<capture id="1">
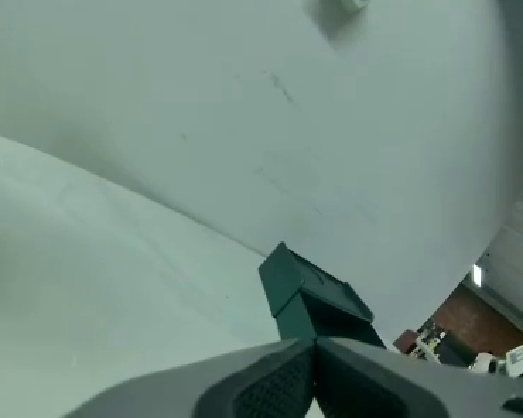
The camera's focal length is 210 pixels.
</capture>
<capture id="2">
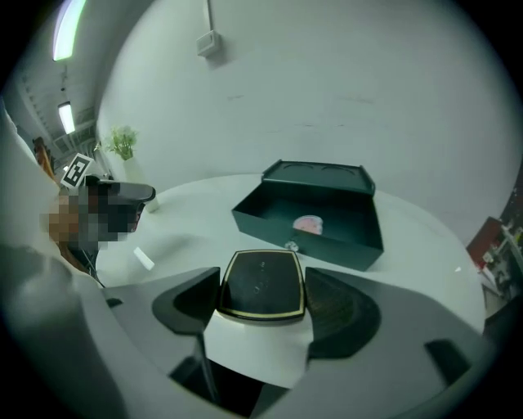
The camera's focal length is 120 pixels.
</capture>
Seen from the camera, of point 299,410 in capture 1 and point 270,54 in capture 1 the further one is point 270,54 in capture 1.
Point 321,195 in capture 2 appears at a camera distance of 24.6 cm.
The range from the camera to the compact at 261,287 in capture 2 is 7.8 cm.
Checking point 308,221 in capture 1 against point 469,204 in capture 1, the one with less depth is point 308,221 in capture 1.
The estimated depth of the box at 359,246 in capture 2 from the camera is 11.9 cm.
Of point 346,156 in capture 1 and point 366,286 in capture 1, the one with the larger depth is point 366,286 in capture 1.
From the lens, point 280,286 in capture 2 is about 7.8 cm away.
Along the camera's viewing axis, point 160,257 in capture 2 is 21.5 cm out.
